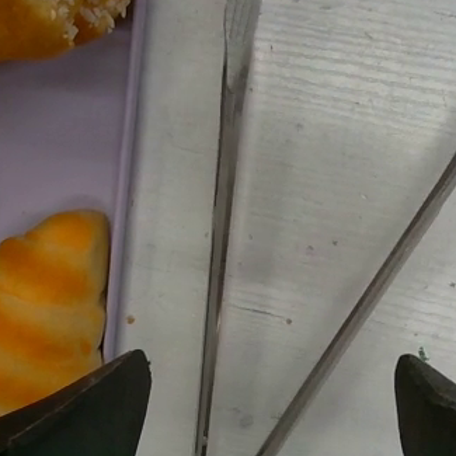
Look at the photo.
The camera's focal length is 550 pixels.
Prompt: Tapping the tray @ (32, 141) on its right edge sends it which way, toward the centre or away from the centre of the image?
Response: away from the centre

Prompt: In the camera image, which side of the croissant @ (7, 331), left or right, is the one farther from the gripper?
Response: left

